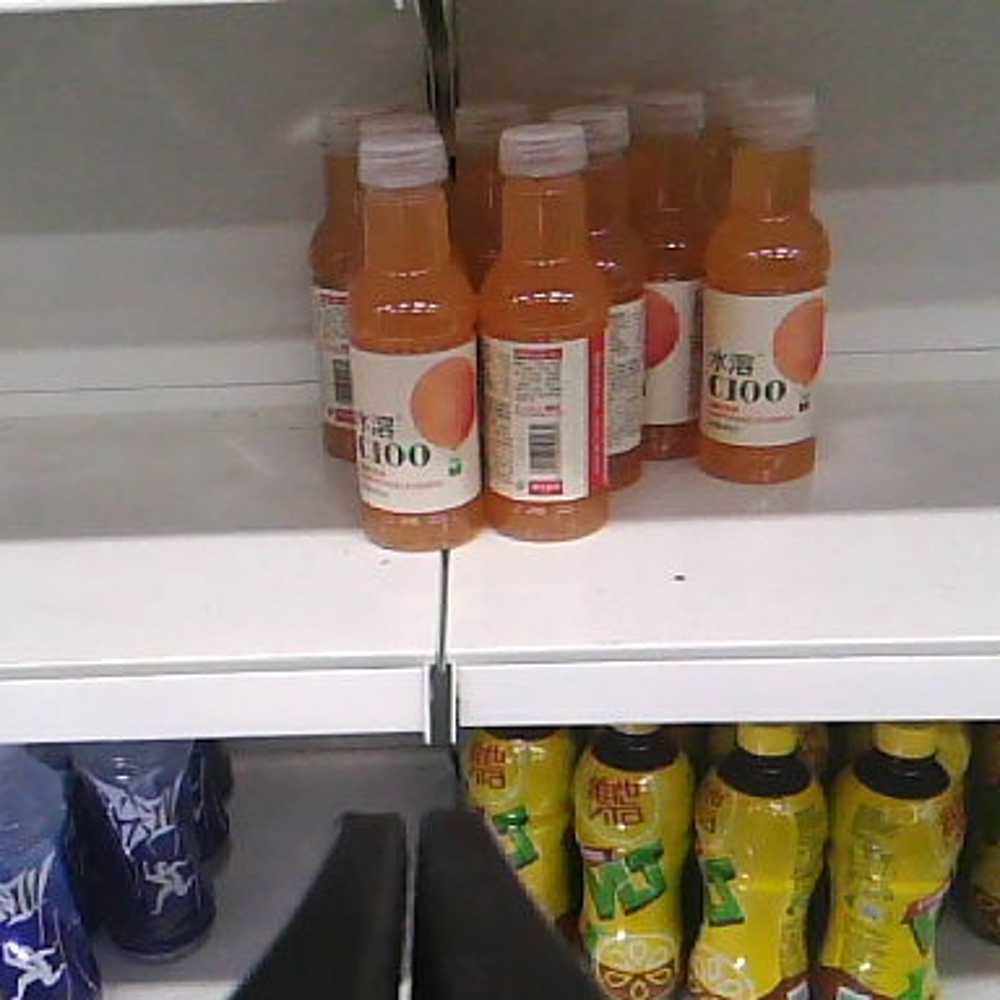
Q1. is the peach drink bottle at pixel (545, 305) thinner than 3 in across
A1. yes

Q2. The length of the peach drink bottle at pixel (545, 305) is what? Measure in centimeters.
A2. 19.7 cm

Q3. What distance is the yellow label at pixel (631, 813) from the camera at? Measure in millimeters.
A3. 692 mm

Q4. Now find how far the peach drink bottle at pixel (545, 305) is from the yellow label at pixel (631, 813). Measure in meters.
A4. 0.274 m

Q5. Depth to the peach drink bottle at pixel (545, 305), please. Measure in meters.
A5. 0.602 m

